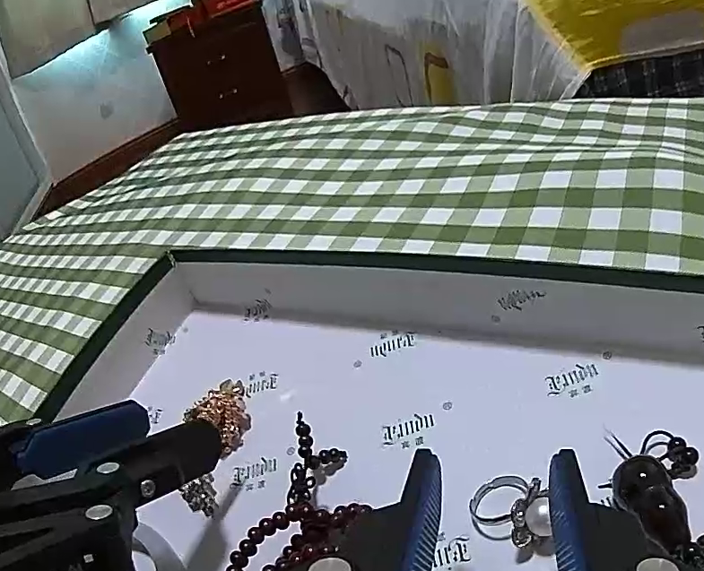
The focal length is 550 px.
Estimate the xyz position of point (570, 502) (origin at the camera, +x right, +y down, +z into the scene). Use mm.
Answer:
(37, 38, 86)

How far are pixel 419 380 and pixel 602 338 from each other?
6.8cm

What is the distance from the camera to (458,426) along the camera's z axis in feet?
0.589

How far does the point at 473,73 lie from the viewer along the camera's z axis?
21.18 inches

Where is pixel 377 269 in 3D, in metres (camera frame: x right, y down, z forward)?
(0.010, -0.006, 0.213)

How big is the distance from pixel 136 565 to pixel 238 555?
4.7cm

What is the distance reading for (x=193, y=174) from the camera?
44.6 centimetres

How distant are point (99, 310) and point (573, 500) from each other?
323 mm

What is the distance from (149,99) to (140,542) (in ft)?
8.241

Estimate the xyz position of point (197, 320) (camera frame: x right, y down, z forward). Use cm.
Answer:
(-8.1, 1.7, 28.1)

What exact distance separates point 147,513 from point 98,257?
26.0 centimetres

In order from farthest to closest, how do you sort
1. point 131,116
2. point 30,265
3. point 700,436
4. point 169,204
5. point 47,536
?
1. point 131,116
2. point 30,265
3. point 169,204
4. point 700,436
5. point 47,536

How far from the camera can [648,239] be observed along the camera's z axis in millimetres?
217

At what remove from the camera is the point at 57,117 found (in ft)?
7.434

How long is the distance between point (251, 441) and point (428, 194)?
16.9 centimetres

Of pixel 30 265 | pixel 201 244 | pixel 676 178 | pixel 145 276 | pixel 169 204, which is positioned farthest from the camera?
pixel 30 265

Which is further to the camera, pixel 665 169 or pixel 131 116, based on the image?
pixel 131 116

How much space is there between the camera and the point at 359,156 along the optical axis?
1.235ft

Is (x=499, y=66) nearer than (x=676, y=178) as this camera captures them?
No

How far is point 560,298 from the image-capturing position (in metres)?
0.179

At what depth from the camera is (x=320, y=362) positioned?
226 millimetres

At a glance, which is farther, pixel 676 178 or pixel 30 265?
pixel 30 265

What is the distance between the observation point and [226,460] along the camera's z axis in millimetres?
202
